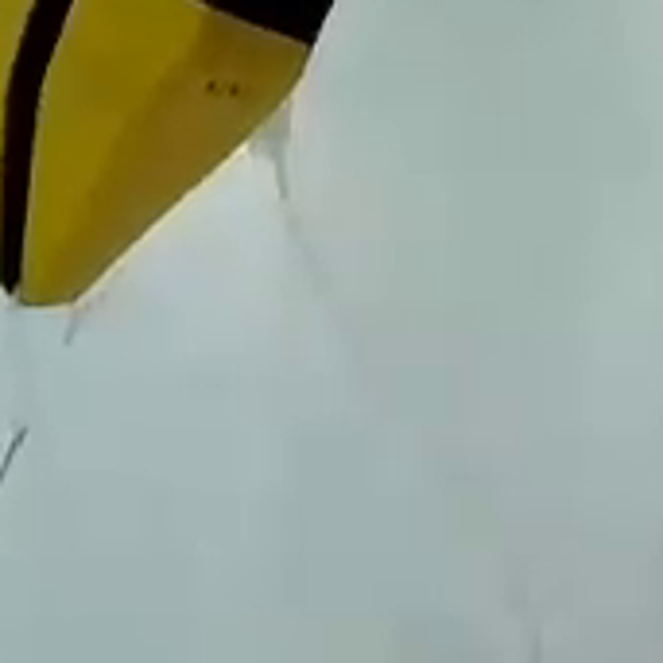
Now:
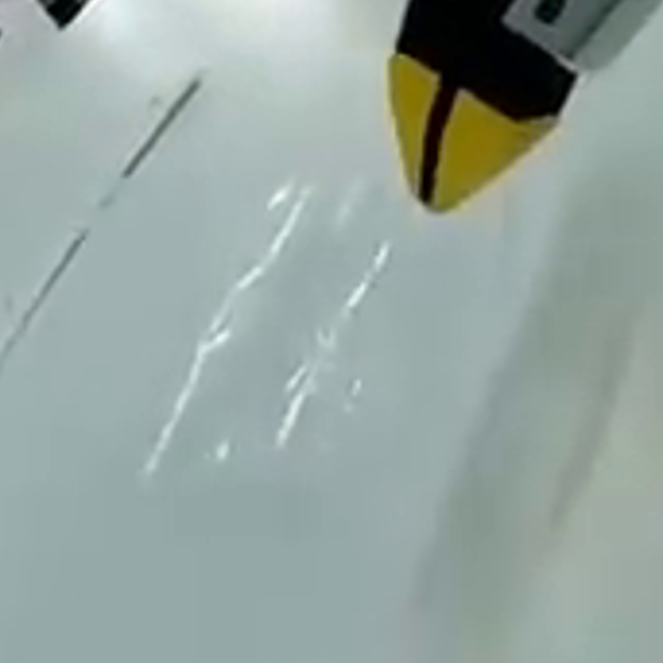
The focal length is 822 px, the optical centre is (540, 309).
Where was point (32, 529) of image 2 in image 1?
out of view
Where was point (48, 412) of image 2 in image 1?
[35, 581]
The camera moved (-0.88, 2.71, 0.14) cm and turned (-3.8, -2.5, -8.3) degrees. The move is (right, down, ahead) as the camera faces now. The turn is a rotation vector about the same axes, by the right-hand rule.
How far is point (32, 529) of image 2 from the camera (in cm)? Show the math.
Match in image 1: out of view, so can't triangulate
Depth by eye ≈ 33.6 cm
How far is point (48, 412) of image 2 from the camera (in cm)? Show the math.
Match in image 1: (35, 581)
Lens distortion: too large to triangulate
Depth by eye ≈ 39.3 cm
